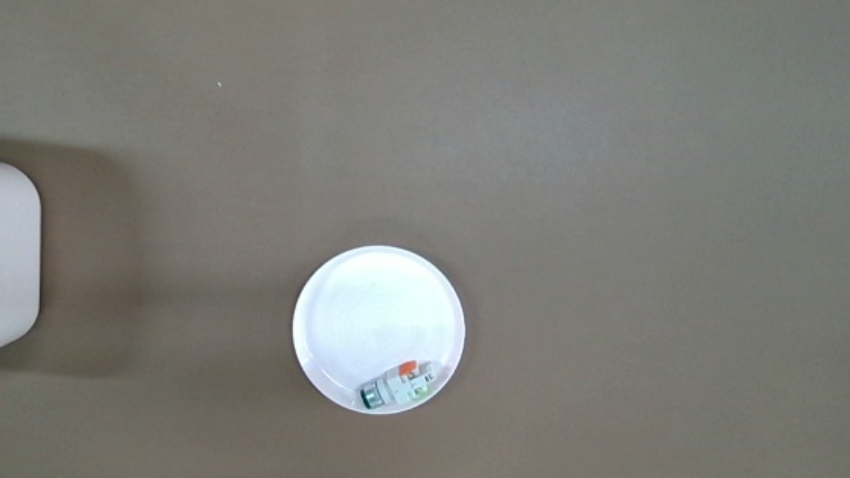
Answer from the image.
narrower than 0.37 m, the white plate at pixel [353, 304]? (Y/N) -> Y.
What's the camera's distance to the white plate at pixel [353, 304] in m? Digits only. -> 0.639
